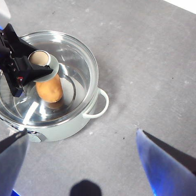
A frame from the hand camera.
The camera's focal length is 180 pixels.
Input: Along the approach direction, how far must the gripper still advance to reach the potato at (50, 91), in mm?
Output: 288 millimetres
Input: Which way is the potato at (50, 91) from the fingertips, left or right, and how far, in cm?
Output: Left by 7.5 centimetres
